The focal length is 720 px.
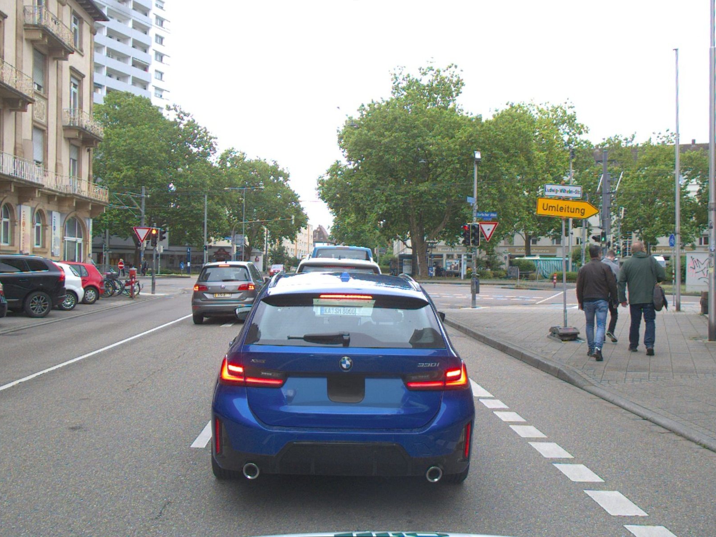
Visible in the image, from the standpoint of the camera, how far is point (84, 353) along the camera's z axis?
12784 millimetres

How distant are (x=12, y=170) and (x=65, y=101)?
776cm

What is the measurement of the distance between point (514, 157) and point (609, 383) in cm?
6197

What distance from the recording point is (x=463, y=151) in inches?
2632

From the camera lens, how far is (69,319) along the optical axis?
21.0 m

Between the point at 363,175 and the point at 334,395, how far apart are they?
68545mm

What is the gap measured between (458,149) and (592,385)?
6045 cm

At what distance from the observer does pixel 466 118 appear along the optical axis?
6810 centimetres

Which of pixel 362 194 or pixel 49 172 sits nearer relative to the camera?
pixel 49 172

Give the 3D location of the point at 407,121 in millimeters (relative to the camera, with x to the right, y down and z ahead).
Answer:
(4813, -13526, 70024)

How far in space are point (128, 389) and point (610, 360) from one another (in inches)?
279

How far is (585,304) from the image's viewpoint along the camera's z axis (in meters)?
11.8

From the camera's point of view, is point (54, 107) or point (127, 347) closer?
point (127, 347)

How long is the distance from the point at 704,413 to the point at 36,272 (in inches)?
707

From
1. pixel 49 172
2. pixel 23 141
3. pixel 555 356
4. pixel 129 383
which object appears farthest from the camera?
pixel 49 172

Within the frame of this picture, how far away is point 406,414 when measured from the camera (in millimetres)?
4313

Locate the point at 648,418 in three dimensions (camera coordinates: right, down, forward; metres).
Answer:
(3.10, 1.52, 7.73)

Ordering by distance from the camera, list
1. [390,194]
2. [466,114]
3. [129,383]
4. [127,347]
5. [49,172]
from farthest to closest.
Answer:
1. [466,114]
2. [390,194]
3. [49,172]
4. [127,347]
5. [129,383]

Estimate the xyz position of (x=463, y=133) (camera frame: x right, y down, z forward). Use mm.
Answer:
(10235, -12433, 69814)

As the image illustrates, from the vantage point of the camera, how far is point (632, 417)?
7729mm

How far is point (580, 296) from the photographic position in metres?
11.8

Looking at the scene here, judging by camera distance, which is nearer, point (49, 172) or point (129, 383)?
point (129, 383)

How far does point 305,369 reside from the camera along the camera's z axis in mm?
4285
